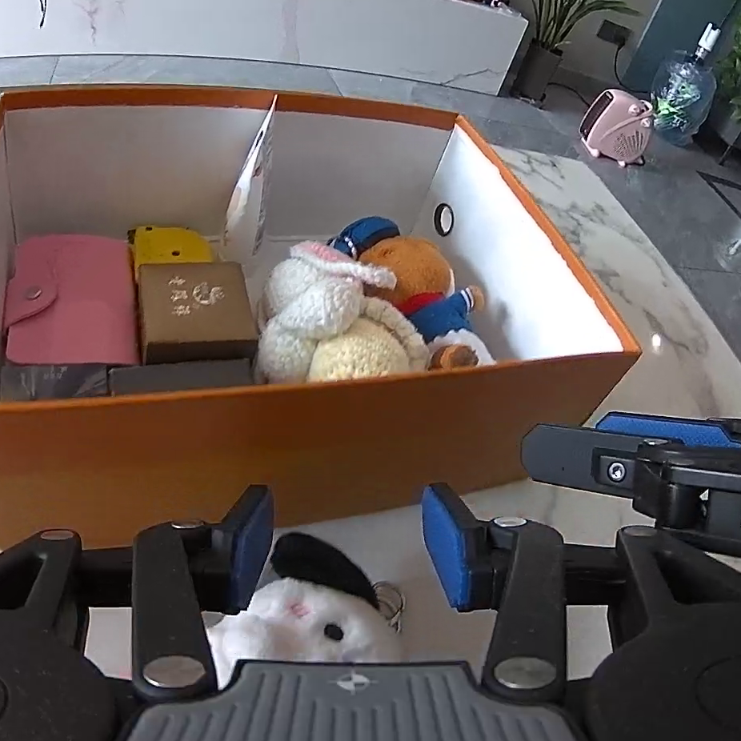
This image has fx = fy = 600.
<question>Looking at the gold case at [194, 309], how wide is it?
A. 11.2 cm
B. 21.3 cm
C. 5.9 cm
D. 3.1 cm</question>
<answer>C. 5.9 cm</answer>
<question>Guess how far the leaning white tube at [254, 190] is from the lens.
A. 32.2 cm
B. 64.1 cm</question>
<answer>A. 32.2 cm</answer>
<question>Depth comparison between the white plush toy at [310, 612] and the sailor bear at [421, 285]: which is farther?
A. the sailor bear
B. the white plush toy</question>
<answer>A. the sailor bear</answer>
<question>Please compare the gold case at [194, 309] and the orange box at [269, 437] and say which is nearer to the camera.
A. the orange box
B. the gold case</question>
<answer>A. the orange box</answer>
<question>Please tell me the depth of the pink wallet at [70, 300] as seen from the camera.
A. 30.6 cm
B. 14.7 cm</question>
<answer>A. 30.6 cm</answer>
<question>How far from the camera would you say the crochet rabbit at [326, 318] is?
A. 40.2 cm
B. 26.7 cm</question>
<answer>B. 26.7 cm</answer>
